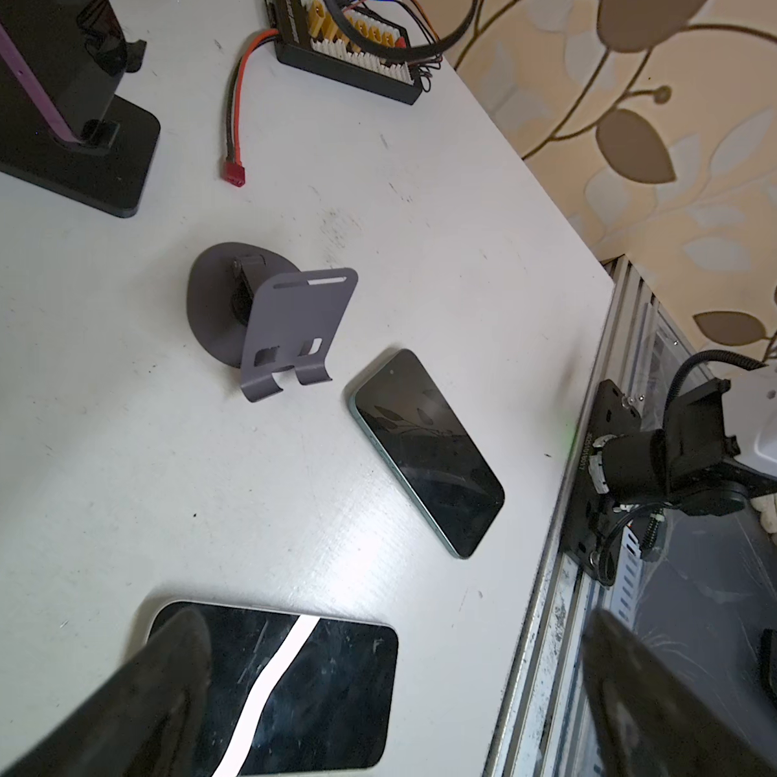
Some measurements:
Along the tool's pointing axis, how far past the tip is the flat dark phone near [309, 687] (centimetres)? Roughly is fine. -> 8cm.
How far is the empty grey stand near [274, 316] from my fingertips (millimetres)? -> 168mm.
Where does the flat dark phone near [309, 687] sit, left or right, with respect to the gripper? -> Left.
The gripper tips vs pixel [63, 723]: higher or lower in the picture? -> Higher.
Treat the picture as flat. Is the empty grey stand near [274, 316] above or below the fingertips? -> Above.
